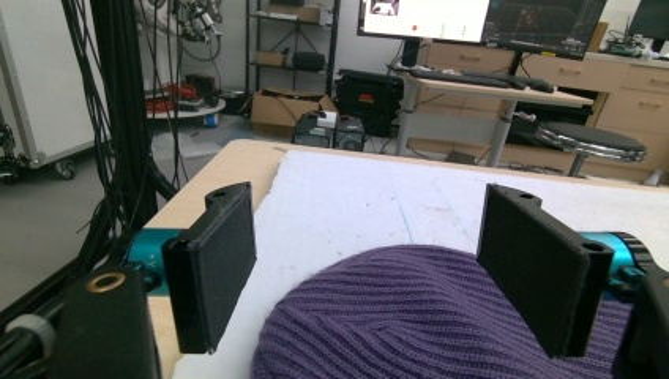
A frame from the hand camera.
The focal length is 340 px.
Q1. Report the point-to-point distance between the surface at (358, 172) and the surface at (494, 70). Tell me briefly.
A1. Roughly 2.463 meters.

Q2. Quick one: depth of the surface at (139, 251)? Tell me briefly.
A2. 0.076 meters or so.

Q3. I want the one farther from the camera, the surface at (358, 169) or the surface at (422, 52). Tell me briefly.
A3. I think the surface at (422, 52).

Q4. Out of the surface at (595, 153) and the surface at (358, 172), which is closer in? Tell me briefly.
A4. The surface at (358, 172) is in front.

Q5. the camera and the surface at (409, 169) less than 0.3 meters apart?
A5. no

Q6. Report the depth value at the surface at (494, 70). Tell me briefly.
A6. I'd estimate 2.442 meters.

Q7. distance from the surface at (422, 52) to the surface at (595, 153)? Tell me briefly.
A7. My estimate is 1.772 meters.

